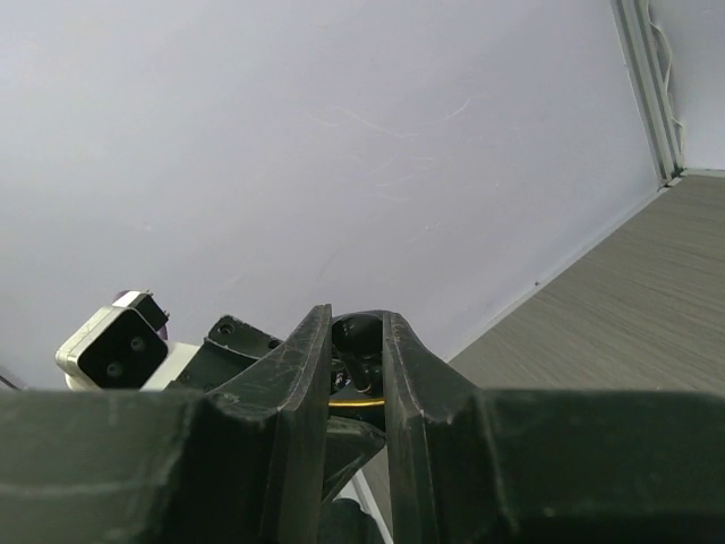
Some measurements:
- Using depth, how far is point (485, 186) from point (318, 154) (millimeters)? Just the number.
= 270
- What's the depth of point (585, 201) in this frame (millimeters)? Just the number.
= 766
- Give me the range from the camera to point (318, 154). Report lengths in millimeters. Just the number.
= 606
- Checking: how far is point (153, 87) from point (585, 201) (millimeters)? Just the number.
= 686
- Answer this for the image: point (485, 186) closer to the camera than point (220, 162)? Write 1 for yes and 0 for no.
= 0
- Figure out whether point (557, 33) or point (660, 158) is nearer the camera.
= point (557, 33)
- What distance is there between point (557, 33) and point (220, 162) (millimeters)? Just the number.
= 531
